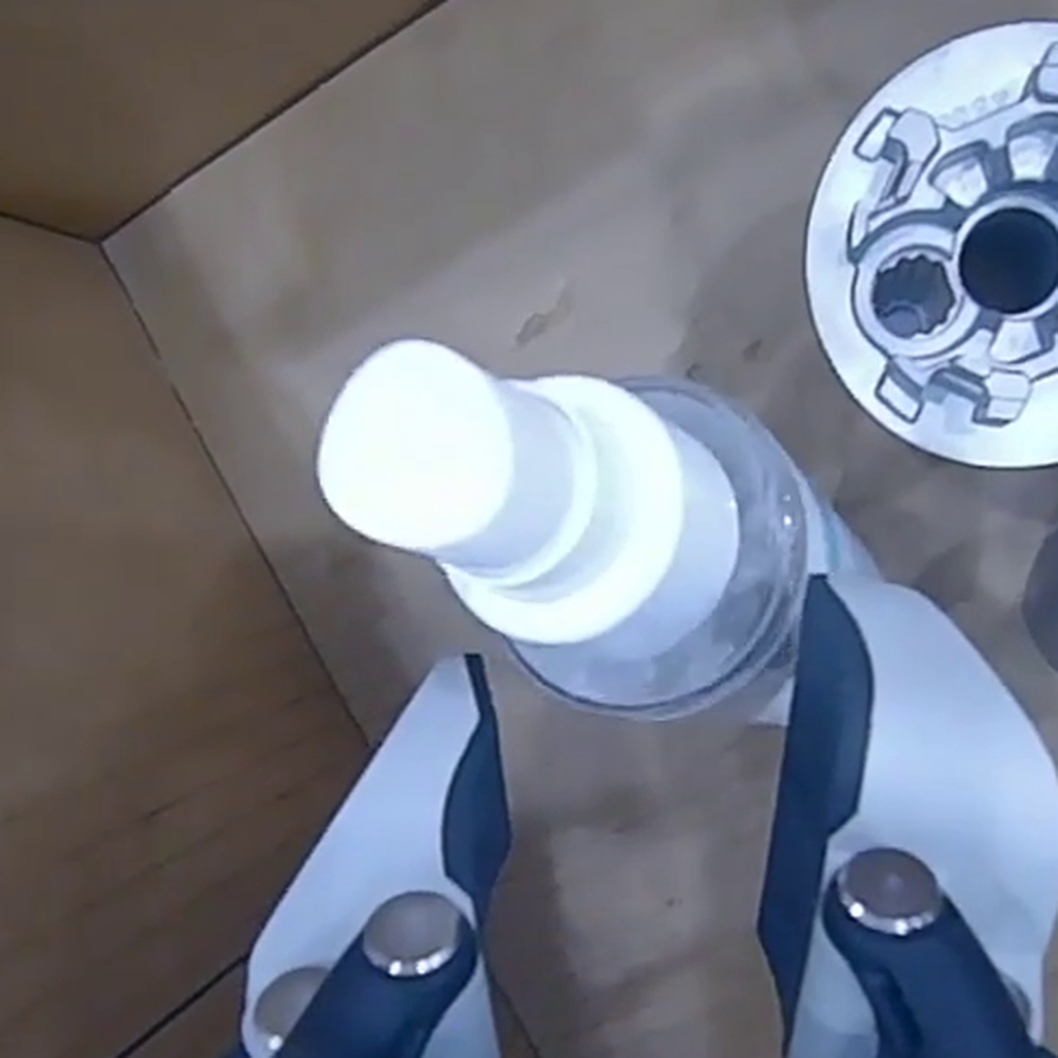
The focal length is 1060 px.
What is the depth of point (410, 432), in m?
0.079
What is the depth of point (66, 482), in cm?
18.5
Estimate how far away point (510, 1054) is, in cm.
23.0
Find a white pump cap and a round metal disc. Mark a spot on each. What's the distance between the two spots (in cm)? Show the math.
White pump cap: pixel (562, 508), depth ≈ 8.5 cm
Round metal disc: pixel (1026, 229), depth ≈ 14.6 cm
Difference across the image ≈ 7.4 cm
Depth difference = 14.6 − 8.5 = 6.1 cm
Total distance = √(difference across the image² + depth difference²) = √(7.4² + 6.1²) = 9.6 cm
